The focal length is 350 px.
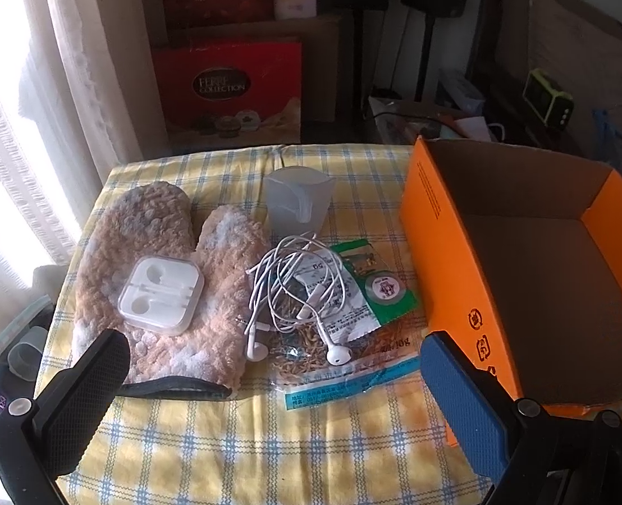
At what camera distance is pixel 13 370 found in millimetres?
363

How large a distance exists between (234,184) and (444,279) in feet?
0.813

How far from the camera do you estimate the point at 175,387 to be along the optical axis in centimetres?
20.4

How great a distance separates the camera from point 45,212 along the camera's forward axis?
0.392 metres

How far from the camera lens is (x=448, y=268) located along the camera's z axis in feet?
0.764

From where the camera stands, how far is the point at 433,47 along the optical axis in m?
0.979

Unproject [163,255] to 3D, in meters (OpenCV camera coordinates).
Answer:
(-0.127, 0.004, 0.281)

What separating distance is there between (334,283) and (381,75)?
101.4cm

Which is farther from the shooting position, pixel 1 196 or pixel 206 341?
pixel 1 196

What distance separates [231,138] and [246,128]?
0.042m

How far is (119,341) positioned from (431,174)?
0.246 metres

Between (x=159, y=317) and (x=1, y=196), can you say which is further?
(x=1, y=196)

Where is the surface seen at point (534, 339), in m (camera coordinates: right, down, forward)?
(0.204, 0.080, 0.260)

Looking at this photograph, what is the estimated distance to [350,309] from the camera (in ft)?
0.821

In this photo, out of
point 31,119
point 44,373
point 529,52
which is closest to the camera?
point 44,373

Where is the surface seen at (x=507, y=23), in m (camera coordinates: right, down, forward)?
(0.643, -0.696, 0.783)

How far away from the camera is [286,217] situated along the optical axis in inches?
11.85

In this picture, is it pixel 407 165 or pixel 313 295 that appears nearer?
pixel 313 295

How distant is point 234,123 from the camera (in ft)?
2.267

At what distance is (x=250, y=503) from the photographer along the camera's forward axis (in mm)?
178

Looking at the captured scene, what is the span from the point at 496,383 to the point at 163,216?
0.952 feet

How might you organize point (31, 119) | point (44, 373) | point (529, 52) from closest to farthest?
point (44, 373) → point (31, 119) → point (529, 52)

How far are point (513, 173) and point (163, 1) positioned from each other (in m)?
0.688
